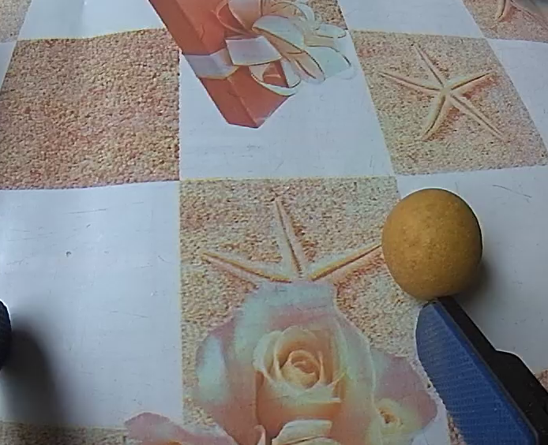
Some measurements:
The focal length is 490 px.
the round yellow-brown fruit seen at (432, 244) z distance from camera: 107 mm
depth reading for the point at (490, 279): 128 mm
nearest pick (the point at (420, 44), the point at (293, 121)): the point at (293, 121)
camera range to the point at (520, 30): 189 mm
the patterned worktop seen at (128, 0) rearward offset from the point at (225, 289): 49 mm
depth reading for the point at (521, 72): 173 mm
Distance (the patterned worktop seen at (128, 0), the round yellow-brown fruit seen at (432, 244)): 143 mm
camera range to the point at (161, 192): 130 mm
